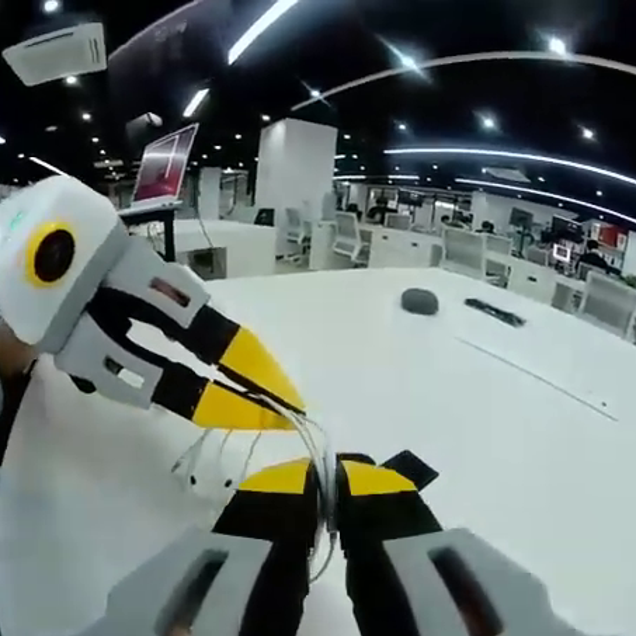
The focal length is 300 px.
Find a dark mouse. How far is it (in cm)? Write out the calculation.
Location: (417, 301)
Edges: (400, 298), (438, 304)
Size in the image = √((438 - 400)² + (304 - 298)²) = 38 px
True size ≈ 7.3 cm
Distance from the camera = focal length × true size / size in the image = 300 × 7.3 / 38 = 57.6 cm
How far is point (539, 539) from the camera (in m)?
0.12
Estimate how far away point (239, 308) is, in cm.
47.8
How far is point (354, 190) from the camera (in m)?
4.99
